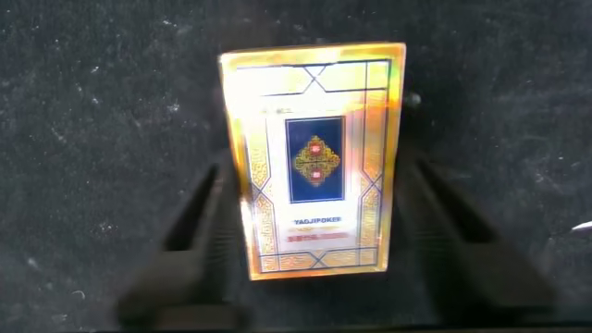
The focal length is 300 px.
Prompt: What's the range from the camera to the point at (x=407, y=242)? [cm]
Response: 15.0 centimeters.

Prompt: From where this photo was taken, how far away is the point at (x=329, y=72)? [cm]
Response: Close to 10.0 centimeters.

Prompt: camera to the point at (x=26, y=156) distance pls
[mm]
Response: About 124 millimeters from the camera.

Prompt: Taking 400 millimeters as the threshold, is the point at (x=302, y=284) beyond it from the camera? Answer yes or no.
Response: no

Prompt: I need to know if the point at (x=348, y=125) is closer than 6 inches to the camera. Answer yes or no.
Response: yes

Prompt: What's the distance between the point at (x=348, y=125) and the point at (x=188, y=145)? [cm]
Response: approx 6.6 centimeters

